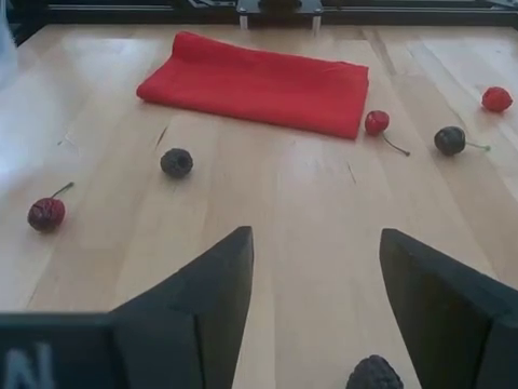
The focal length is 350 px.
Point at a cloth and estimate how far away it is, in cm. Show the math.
Pixel: (221, 79)
Edges: (161, 66), (364, 103)
Apparent size = sqrt((364 - 161)^2 + (103 - 66)^2) = 206 px
True size: about 22.6 cm
Depth = focal length * true size / apparent size = 350 * 22.6 / 206 = 38.4 cm
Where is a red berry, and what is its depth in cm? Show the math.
Pixel: (496, 101)
Edges: (486, 90), (506, 109)
Apparent size = sqrt((506 - 486)^2 + (109 - 90)^2) = 28 px
True size: about 2.8 cm
Depth = focal length * true size / apparent size = 350 * 2.8 / 28 = 35.0 cm
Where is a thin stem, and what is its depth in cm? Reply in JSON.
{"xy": [389, 142], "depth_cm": 32.4}
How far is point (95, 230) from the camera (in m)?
0.24
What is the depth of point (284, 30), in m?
0.52
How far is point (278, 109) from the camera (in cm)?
34.2
